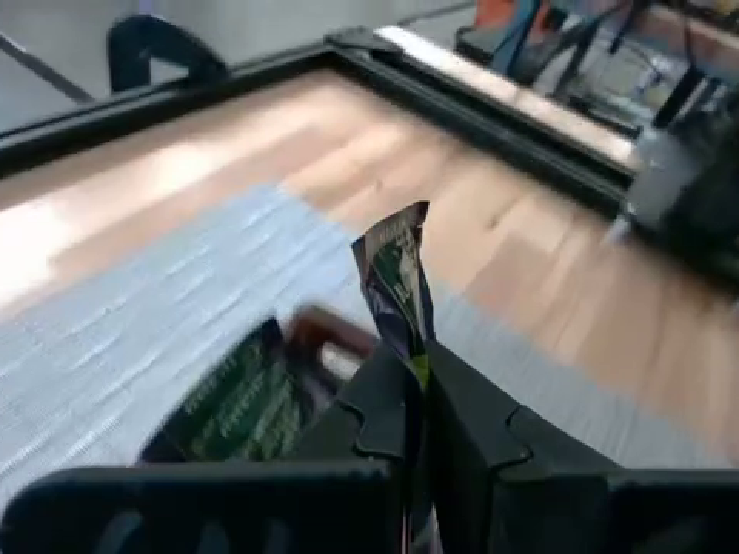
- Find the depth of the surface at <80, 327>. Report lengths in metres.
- 0.233 m
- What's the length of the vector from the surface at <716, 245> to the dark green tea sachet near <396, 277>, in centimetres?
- 39.3 cm
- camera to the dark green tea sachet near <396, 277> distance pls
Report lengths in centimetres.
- 9.1 cm
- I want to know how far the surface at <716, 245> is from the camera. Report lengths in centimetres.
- 38.0 cm
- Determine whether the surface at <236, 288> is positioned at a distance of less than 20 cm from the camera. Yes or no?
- no
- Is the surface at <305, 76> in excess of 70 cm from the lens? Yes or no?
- no
